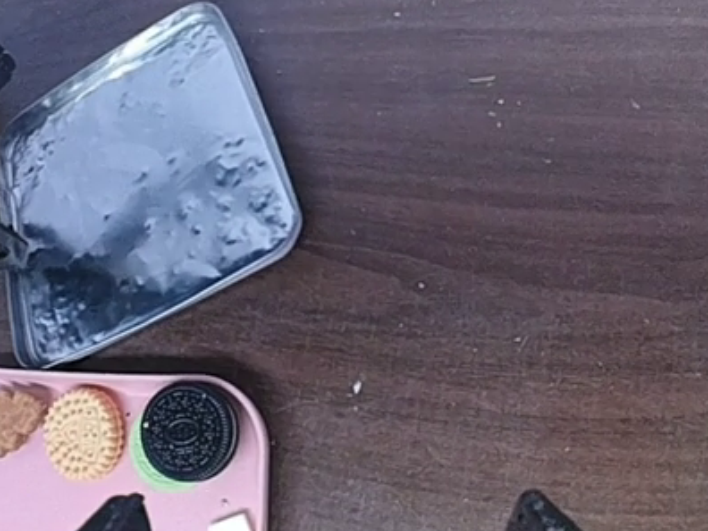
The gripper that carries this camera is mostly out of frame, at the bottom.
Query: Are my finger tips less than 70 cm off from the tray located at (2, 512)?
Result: yes
